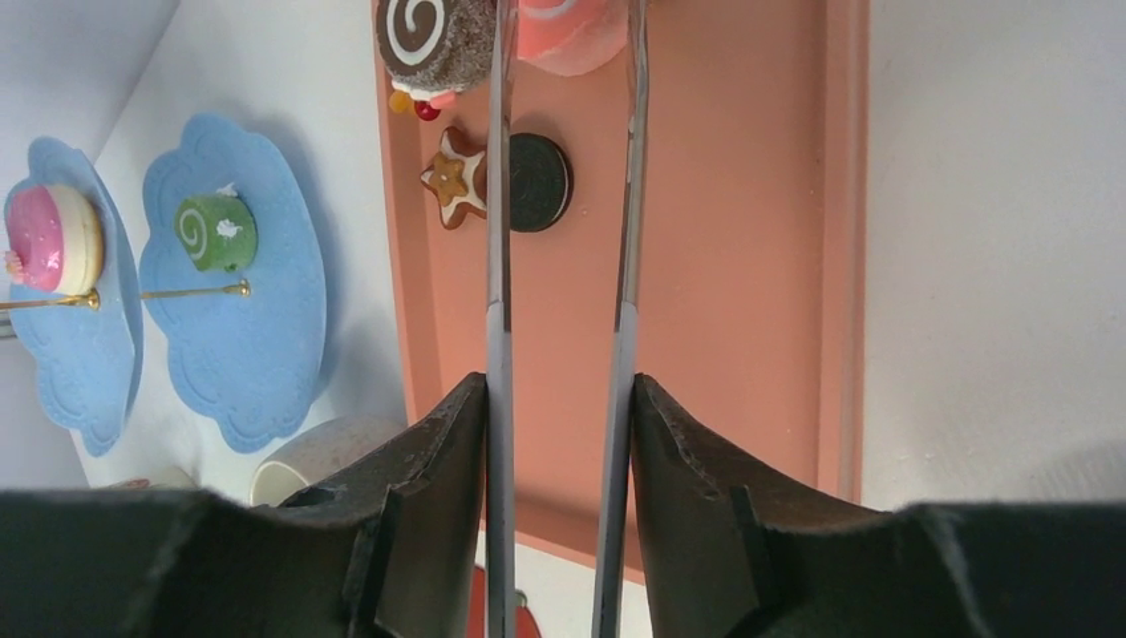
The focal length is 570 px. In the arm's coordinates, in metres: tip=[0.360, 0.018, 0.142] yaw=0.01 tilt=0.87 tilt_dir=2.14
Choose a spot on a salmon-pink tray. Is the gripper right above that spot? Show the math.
Salmon-pink tray: at (752, 238)
Spot straight below the gripper: (710, 315)
Offset right in the picture: about 0.016 m
Offset up in the picture: about 0.034 m
Picture right, in the arm's axes = (cos(yaw), sin(yaw)) = (cos(0.01), sin(0.01)) = (1.000, 0.010)
Picture up, in the arm's axes = (-sin(yaw), cos(yaw)) = (-0.010, 1.000)
Move = offset right * picture right + offset up * picture up = 0.016 * (1.000, 0.010) + 0.034 * (-0.010, 1.000) = (0.016, 0.034) m
Target = tip + move = (0.360, 0.018) + (0.016, 0.034) = (0.376, 0.052) m
Distance to move = sqrt(0.016^2 + 0.034^2) = 0.038 m
Lined up (within 0.02 m)? 0.038 >= 0.02, so no
